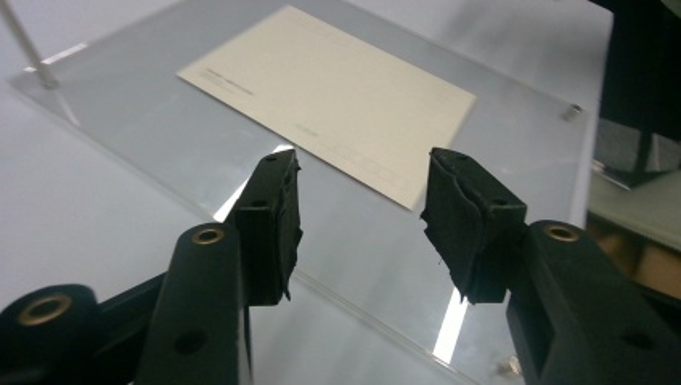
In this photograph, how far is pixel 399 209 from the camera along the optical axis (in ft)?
0.683

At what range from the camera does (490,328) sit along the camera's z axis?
17.5 centimetres

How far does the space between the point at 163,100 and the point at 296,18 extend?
14.5 centimetres

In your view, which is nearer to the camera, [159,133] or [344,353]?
[344,353]

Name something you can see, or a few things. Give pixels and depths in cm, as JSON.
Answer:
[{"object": "card", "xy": [338, 92], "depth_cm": 26.0}]

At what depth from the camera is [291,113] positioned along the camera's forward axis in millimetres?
239

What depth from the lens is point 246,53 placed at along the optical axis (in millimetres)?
268

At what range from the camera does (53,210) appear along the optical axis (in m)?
0.174

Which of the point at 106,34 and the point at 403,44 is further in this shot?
the point at 403,44

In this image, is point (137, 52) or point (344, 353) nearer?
point (344, 353)

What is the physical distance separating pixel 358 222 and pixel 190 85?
152 millimetres

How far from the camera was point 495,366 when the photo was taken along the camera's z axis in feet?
0.540

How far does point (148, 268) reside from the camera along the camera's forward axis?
0.541 ft

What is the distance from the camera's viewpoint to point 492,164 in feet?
0.799

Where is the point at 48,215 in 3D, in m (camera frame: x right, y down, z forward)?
(-0.145, 0.011, 0.172)

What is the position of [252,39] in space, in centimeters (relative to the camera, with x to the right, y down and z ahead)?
(-7.1, -12.4, 28.0)

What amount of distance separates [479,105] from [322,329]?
0.707 ft

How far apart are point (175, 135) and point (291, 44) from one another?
5.04 inches
